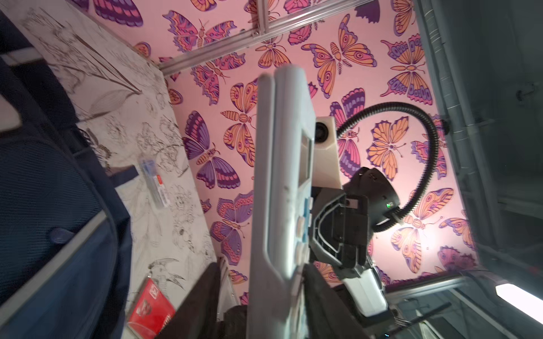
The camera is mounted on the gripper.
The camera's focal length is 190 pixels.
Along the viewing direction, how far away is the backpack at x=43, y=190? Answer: About 17.7 centimetres
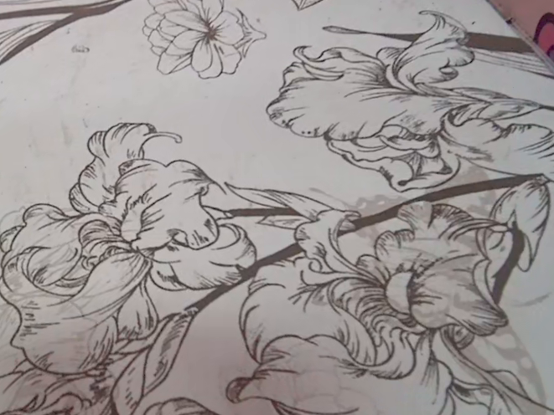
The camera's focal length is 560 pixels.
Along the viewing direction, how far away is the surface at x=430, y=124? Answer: About 27.4 centimetres
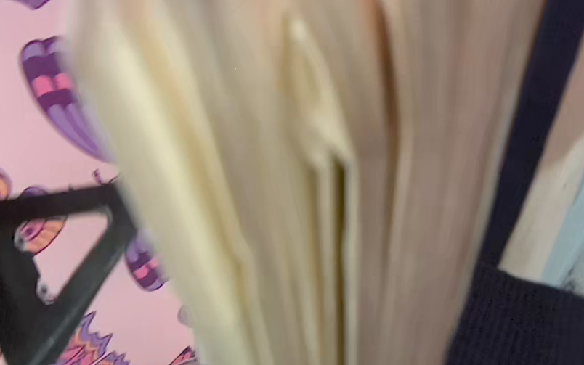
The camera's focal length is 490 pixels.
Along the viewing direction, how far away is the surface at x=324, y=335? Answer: About 6.7 centimetres
